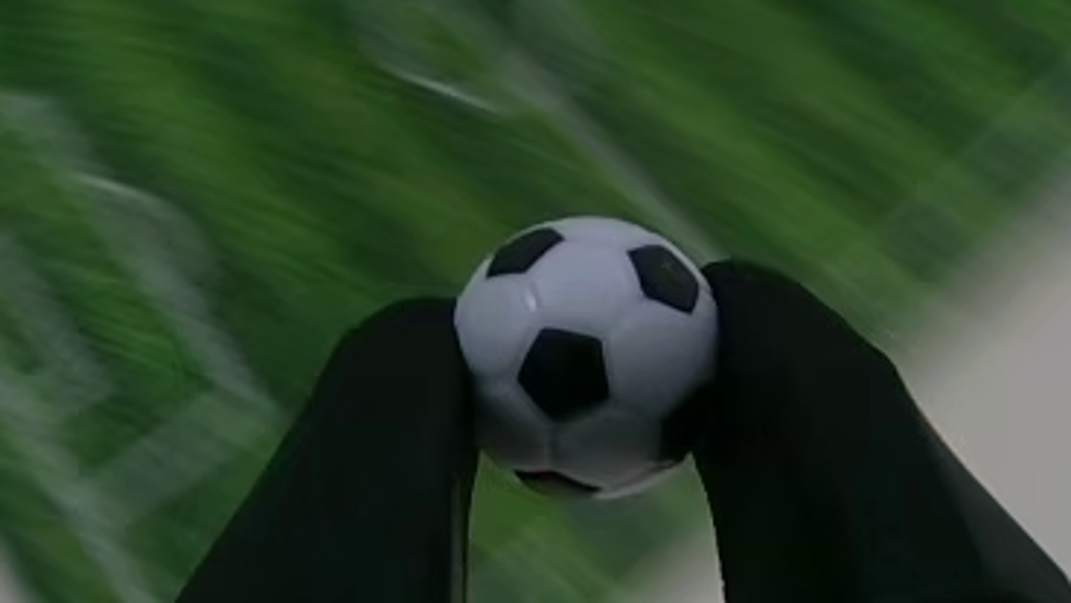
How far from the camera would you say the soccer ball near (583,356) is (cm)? 8.6
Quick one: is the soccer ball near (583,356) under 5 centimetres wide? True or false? True
